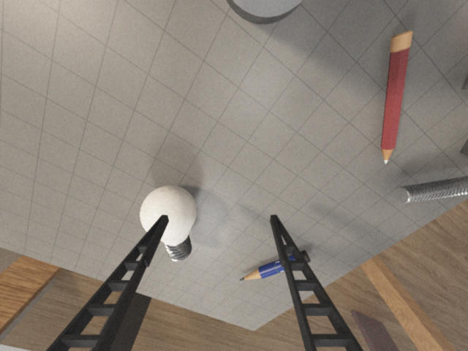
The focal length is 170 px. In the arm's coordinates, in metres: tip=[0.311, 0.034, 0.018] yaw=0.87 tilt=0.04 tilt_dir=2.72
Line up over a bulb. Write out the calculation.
Bulb: pixel (178, 216)
Going straight down, the gripper lands at: (224, 179)
Gap right in the image: about -0.036 m
Gap up in the image: about -0.011 m
Image right, in the arm's axes = (cos(yaw), sin(yaw)) = (cos(0.87), sin(0.87)) = (0.645, 0.764)
Image up, in the arm's axes = (-sin(yaw), cos(yaw)) = (-0.764, 0.645)
Move = gap right * image right + gap up * image up = -0.036 * (0.645, 0.764) + (-0.011) * (-0.764, 0.645) = (-0.015, -0.035) m
Target = tip + move = (0.311, 0.034) + (-0.015, -0.035) = (0.296, -0.001) m
Length of the move = sqrt((-0.015)^2 + (-0.035)^2) = 0.038 m
Already lined up (within 0.02 m)? 0.038 >= 0.02, so no
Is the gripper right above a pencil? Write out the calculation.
Pencil: pixel (395, 91)
Going straight down, the gripper lands at: (224, 179)
Gap right in the image: about 0.131 m
Gap up in the image: about 0.082 m
Image right, in the arm's axes = (cos(yaw), sin(yaw)) = (cos(0.87), sin(0.87)) = (0.645, 0.764)
Image up, in the arm's axes = (-sin(yaw), cos(yaw)) = (-0.764, 0.645)
Move = gap right * image right + gap up * image up = 0.131 * (0.645, 0.764) + 0.082 * (-0.764, 0.645) = (0.022, 0.153) m
Target = tip + move = (0.311, 0.034) + (0.022, 0.153) = (0.333, 0.187) m
Length of the move = sqrt(0.022^2 + 0.153^2) = 0.155 m
Lined up (within 0.02 m)? 0.155 >= 0.02, so no
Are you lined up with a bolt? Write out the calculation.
Bolt: pixel (432, 190)
Going straight down, the gripper lands at: (224, 179)
Gap right in the image: about 0.186 m
Gap up in the image: about 0.004 m
Image right, in the arm's axes = (cos(yaw), sin(yaw)) = (cos(0.87), sin(0.87)) = (0.645, 0.764)
Image up, in the arm's axes = (-sin(yaw), cos(yaw)) = (-0.764, 0.645)
Move = gap right * image right + gap up * image up = 0.186 * (0.645, 0.764) + 0.004 * (-0.764, 0.645) = (0.117, 0.145) m
Target = tip + move = (0.311, 0.034) + (0.117, 0.145) = (0.428, 0.179) m
Length of the move = sqrt(0.117^2 + 0.145^2) = 0.186 m
Lined up (within 0.02 m)? 0.186 >= 0.02, so no
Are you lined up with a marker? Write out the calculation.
Marker: pixel (271, 268)
Going straight down, the gripper lands at: (224, 179)
Gap right in the image: about 0.060 m
Gap up in the image: about -0.127 m
Image right, in the arm's axes = (cos(yaw), sin(yaw)) = (cos(0.87), sin(0.87)) = (0.645, 0.764)
Image up, in the arm's axes = (-sin(yaw), cos(yaw)) = (-0.764, 0.645)
Move = gap right * image right + gap up * image up = 0.060 * (0.645, 0.764) + (-0.127) * (-0.764, 0.645) = (0.136, -0.036) m
Target = tip + move = (0.311, 0.034) + (0.136, -0.036) = (0.447, -0.002) m
Length of the move = sqrt(0.136^2 + (-0.036)^2) = 0.141 m
Lined up (within 0.02 m)? 0.141 >= 0.02, so no
